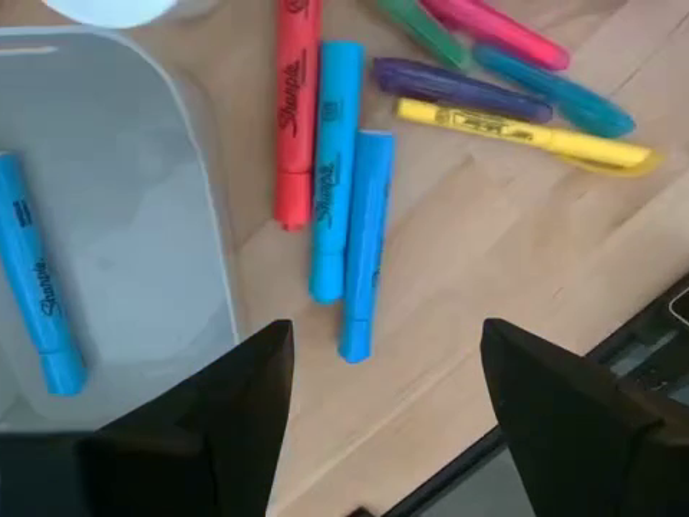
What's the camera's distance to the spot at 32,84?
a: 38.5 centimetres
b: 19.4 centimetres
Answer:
b
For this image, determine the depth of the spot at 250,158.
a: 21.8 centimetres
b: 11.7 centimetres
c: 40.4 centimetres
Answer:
a
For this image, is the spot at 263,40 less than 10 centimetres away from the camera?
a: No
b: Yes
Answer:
a
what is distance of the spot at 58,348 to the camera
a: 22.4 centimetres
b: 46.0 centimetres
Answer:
a
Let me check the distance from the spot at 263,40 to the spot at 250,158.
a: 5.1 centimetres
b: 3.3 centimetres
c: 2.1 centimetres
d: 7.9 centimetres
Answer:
a
